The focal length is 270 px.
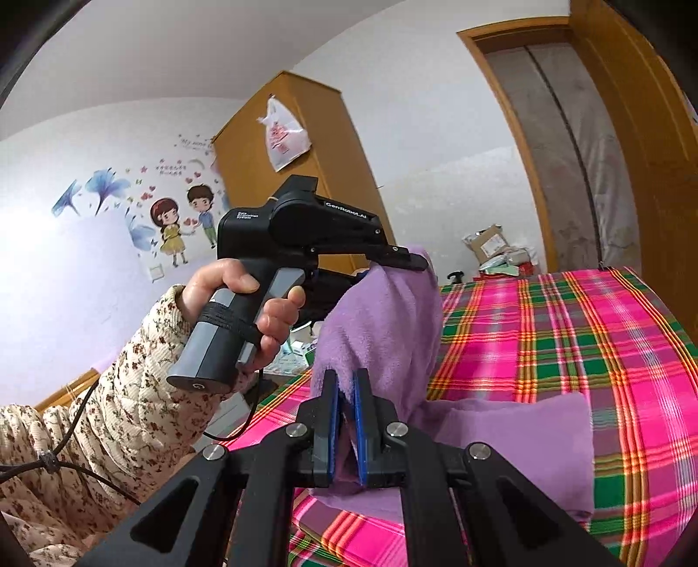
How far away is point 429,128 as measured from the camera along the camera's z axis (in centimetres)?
130.1

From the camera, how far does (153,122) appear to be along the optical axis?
1139 mm

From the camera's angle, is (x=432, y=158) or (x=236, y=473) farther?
(x=432, y=158)

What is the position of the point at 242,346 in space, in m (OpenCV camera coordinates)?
(-0.064, 0.025, 0.154)

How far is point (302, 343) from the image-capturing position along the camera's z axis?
2.936 ft

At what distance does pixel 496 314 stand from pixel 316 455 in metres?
0.55

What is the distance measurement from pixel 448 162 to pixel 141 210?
1.86 m

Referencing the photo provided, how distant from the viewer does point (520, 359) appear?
1.130 feet

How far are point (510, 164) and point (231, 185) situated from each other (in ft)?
5.77

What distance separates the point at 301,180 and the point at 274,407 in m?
0.40

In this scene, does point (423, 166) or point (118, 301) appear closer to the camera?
point (118, 301)

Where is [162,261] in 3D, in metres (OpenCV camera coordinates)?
(-1.090, -0.268, 1.298)

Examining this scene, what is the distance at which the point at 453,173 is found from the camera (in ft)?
4.46

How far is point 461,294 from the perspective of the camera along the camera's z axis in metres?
0.70

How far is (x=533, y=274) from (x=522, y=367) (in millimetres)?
1298

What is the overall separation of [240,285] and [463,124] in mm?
1636

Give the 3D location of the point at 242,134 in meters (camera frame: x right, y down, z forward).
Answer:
(-0.647, -1.068, 1.328)

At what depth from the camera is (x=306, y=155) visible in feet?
3.90

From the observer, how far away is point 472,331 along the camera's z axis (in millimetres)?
484

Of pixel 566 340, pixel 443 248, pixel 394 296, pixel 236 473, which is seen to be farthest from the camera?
pixel 443 248

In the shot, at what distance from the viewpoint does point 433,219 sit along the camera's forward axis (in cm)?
155.5

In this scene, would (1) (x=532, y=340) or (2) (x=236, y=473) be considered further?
(1) (x=532, y=340)

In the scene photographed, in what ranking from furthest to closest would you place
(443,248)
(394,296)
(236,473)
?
(443,248)
(394,296)
(236,473)
